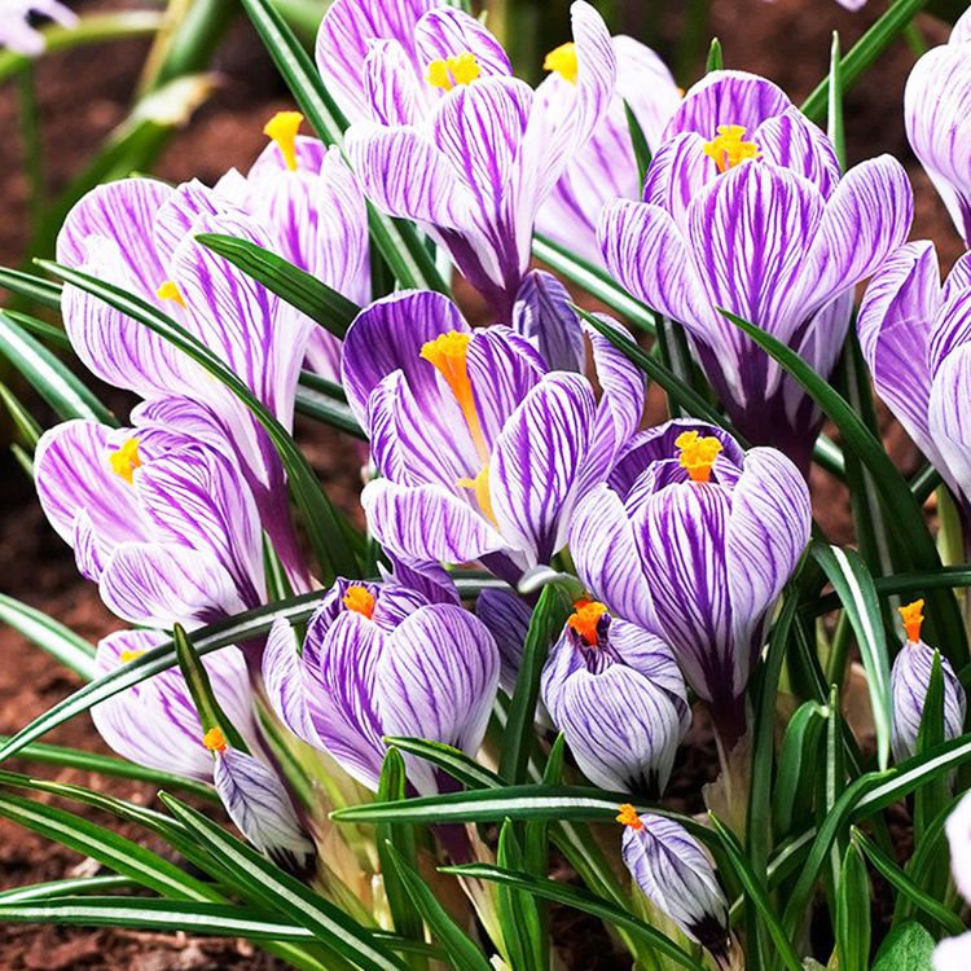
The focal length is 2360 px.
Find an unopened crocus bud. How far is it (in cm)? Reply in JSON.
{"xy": [615, 701], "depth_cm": 38.5}
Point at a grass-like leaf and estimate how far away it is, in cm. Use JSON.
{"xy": [281, 439], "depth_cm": 41.3}
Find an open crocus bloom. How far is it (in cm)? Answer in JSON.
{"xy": [755, 246], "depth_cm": 39.6}
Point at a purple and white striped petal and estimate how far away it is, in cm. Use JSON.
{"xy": [541, 464], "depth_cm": 38.7}
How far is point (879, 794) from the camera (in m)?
0.388
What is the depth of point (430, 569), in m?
0.401
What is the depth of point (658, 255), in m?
0.397
